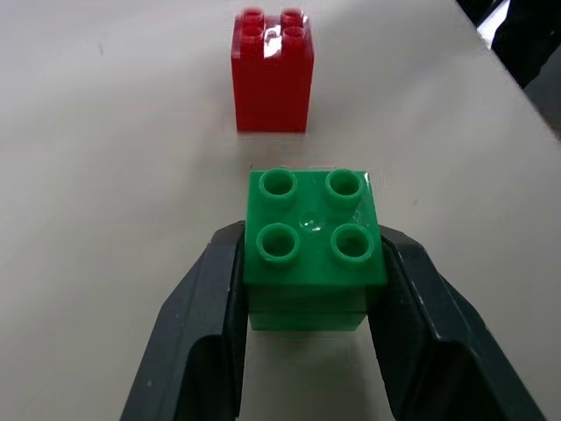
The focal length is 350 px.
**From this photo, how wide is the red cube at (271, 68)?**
roughly 0.033 m

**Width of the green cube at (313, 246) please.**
roughly 0.031 m

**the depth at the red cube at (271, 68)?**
roughly 0.142 m

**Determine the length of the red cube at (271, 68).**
roughly 0.053 m

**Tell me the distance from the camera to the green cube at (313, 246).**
roughly 0.079 m

